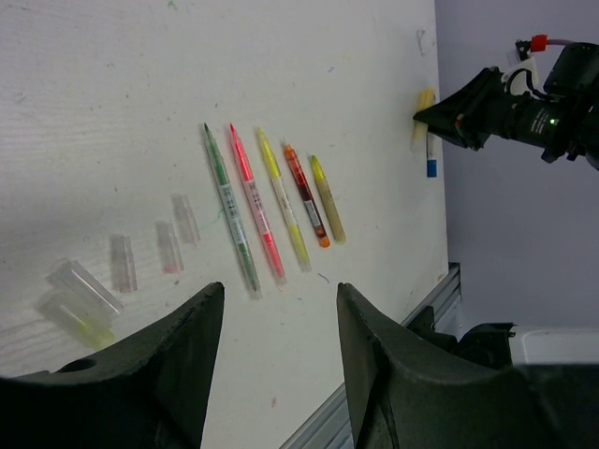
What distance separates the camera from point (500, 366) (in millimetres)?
463

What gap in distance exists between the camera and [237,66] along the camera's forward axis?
0.948ft

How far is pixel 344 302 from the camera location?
0.13 metres

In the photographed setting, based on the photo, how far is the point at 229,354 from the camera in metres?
0.29

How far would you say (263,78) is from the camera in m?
0.31

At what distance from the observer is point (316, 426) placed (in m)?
0.38

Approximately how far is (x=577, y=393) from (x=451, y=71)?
79.7cm

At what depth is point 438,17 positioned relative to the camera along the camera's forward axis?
70.5 cm

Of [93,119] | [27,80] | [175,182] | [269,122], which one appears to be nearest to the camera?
[27,80]

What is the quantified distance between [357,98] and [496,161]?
402mm

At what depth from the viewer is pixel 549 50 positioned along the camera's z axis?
0.62 metres

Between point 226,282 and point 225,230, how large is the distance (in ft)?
0.13

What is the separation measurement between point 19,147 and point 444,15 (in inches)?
29.87

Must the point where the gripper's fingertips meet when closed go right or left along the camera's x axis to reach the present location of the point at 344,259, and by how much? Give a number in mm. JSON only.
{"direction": "right", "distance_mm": 54}

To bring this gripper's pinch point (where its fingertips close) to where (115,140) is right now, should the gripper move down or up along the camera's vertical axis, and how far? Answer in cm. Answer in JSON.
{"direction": "up", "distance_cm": 7.6}

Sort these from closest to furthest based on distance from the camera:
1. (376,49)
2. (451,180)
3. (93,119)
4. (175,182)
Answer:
(93,119), (175,182), (376,49), (451,180)

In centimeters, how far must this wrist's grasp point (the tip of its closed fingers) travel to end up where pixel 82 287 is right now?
12.8

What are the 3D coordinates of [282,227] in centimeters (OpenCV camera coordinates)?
(-2.1, 0.0, 33.6)

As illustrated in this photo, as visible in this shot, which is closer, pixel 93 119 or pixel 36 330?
pixel 36 330

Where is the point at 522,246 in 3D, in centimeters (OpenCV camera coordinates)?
(42.6, 3.7, 70.9)

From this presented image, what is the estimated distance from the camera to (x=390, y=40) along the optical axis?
1.692ft

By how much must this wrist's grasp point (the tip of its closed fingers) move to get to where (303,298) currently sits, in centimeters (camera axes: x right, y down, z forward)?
(0.7, 4.7, 21.6)

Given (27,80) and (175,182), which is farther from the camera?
(175,182)

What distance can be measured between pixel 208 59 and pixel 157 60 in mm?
43

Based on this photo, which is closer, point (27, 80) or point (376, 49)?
point (27, 80)

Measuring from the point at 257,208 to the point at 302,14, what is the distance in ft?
0.67

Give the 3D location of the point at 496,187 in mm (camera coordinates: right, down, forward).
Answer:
(376, -78, 713)
